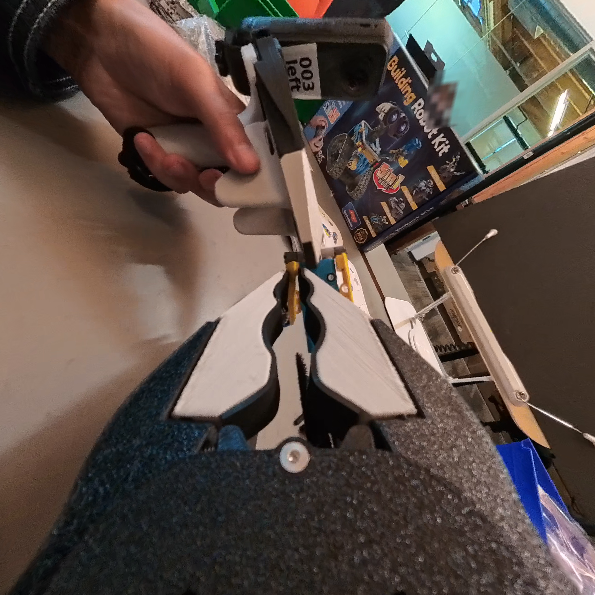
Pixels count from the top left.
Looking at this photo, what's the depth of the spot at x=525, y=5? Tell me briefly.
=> 306.9 centimetres.
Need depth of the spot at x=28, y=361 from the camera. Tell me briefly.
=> It's about 12.7 centimetres away.
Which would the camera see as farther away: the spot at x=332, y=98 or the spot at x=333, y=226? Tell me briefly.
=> The spot at x=333, y=226, I'd say.
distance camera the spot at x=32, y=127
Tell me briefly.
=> Its depth is about 17.5 centimetres.
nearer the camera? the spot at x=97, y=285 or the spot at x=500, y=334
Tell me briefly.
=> The spot at x=97, y=285 is in front.
